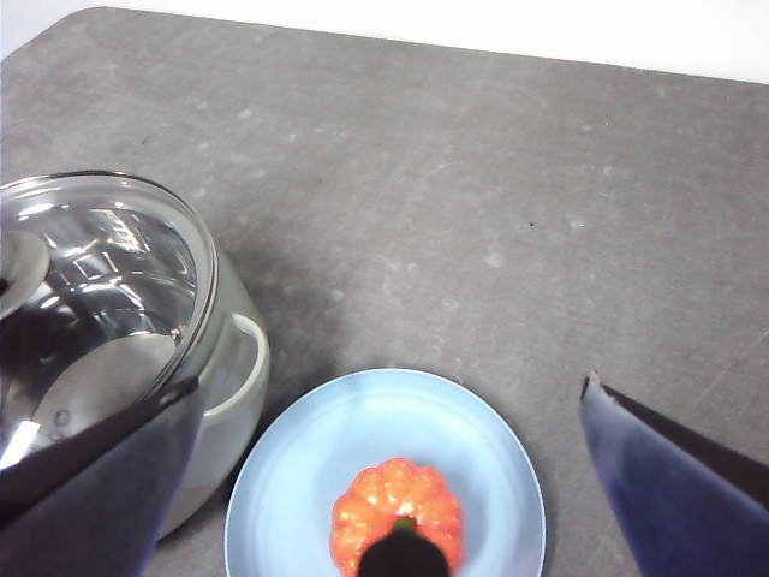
Mirror this picture across its horizontal midline: is the shiny pot at 124,305 now right or left of centre?
Left.
If this photo were printed as a transparency, would the shiny pot at 124,305 appear on the right or left when viewed face-down?
Right.
